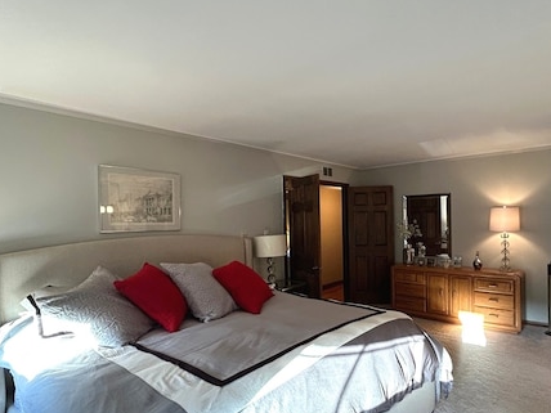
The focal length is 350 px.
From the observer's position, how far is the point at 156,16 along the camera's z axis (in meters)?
1.64

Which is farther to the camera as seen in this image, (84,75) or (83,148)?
(83,148)

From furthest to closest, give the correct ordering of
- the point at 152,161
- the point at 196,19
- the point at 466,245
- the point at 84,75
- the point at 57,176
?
the point at 466,245 > the point at 152,161 > the point at 57,176 > the point at 84,75 > the point at 196,19

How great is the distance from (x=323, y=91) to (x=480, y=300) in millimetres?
3481

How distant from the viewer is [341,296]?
244 inches

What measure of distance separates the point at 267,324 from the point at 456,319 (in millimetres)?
3246

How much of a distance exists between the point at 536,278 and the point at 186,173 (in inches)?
178

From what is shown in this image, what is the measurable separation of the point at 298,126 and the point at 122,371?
2.50 m

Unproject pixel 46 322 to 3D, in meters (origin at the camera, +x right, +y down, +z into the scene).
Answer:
(-1.35, 0.70, 2.22)

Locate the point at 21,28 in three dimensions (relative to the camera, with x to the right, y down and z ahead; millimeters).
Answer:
(-1147, -807, 1791)

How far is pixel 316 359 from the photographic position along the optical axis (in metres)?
1.72

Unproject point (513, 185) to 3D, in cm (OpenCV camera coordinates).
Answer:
(322, -28, 437)

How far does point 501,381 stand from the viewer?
9.04ft

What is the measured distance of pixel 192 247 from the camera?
3565mm

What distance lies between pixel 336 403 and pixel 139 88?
2.29m

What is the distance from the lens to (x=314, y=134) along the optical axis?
3723mm

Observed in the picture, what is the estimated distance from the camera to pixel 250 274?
3.20 m

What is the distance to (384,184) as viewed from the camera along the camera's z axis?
5756mm

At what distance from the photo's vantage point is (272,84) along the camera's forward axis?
2386mm

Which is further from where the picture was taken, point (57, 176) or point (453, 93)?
point (57, 176)

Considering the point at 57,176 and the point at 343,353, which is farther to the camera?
the point at 57,176

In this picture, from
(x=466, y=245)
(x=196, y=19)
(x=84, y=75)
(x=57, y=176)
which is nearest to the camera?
(x=196, y=19)

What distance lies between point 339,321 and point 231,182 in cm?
230
